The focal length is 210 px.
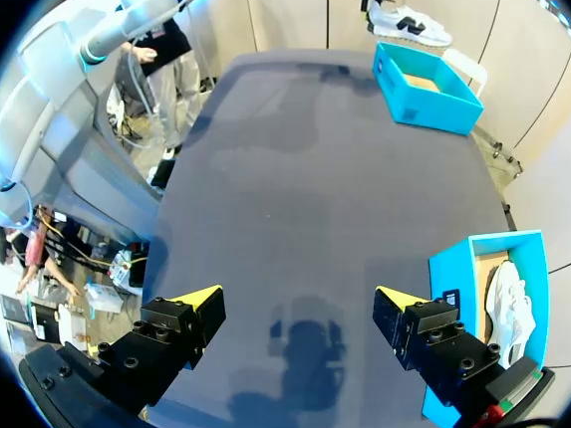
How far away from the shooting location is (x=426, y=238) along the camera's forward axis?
0.378 m

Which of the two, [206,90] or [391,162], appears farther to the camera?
[206,90]

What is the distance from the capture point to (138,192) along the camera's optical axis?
0.684m

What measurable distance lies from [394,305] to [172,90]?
1.665 meters

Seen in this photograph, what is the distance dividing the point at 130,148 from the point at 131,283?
1.828 m

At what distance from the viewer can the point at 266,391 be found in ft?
0.957

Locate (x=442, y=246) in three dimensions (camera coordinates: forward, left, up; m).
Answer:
(0.364, -0.345, -0.072)

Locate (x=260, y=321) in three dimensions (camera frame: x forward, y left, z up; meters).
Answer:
(0.354, 0.049, -0.202)

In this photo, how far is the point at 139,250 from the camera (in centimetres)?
87.9

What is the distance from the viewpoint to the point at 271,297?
1.221 ft

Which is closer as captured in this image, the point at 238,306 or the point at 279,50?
the point at 238,306

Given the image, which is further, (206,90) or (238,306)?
(206,90)

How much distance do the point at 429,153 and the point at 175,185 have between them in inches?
27.74

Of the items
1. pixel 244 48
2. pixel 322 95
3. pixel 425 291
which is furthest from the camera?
pixel 244 48

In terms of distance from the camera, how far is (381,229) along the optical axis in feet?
1.314

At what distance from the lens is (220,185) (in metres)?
0.490

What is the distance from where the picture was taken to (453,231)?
37.2 centimetres

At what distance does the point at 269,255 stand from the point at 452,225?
0.428 m

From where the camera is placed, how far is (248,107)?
0.611m

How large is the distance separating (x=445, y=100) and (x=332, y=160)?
1.299ft

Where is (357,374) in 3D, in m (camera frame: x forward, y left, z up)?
(0.288, -0.127, -0.300)

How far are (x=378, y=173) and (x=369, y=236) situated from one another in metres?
0.161

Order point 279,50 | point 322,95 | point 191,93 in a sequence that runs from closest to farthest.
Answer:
point 322,95 → point 279,50 → point 191,93
